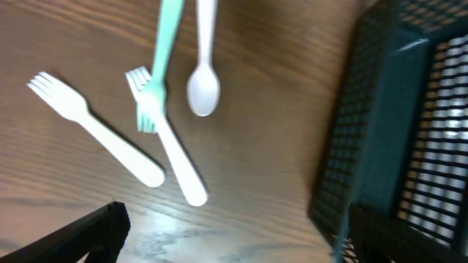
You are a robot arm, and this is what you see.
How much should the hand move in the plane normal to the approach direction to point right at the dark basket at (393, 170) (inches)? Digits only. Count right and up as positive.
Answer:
7.8, -4.0
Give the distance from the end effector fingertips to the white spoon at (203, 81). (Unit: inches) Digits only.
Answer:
7.4
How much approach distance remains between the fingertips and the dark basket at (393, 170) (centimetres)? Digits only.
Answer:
17.4
